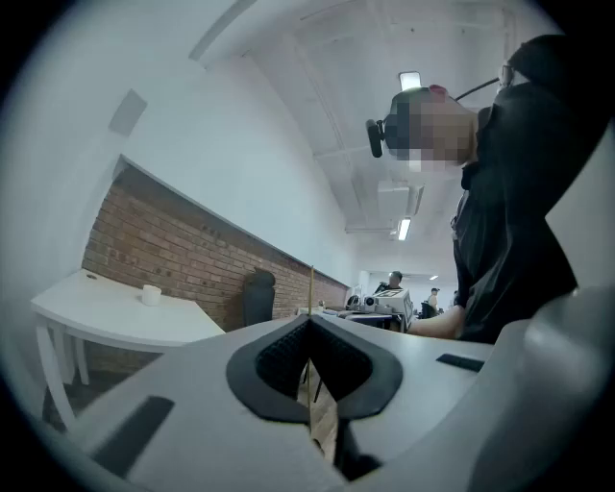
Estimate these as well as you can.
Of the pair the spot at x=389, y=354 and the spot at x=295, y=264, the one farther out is the spot at x=295, y=264.
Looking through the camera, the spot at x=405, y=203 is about 2.2 metres away.
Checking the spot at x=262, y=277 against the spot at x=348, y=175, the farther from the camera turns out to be the spot at x=348, y=175.
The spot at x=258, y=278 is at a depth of 1.3 metres.
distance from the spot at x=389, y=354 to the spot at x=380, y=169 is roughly 2.8 metres
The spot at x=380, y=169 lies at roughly 2.2 metres from the camera.
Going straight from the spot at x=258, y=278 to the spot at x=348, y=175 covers 2.3 metres.
